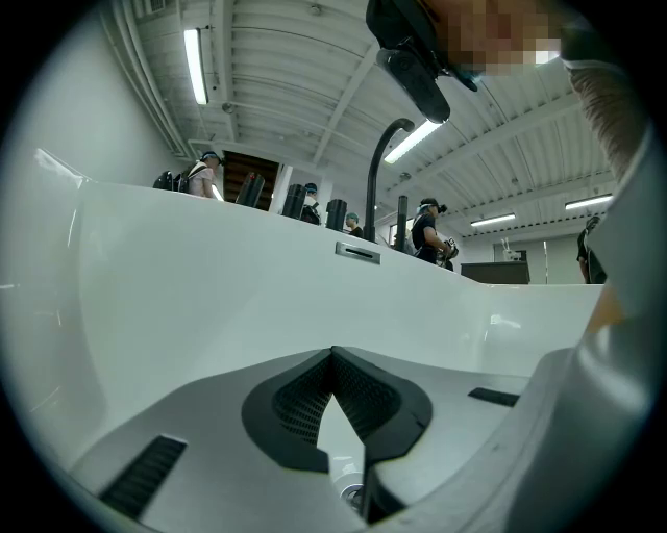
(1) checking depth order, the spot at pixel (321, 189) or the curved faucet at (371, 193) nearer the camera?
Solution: The curved faucet at (371, 193).
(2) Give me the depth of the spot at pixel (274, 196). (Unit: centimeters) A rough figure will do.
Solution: 288 cm.
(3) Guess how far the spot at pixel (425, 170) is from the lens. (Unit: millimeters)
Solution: 2409 mm.
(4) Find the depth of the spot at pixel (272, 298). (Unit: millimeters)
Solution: 248 mm.
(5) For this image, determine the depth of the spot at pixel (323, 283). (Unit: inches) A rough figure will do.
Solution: 11 in.
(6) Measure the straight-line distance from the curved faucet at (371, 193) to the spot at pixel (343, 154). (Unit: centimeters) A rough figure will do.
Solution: 295 cm.
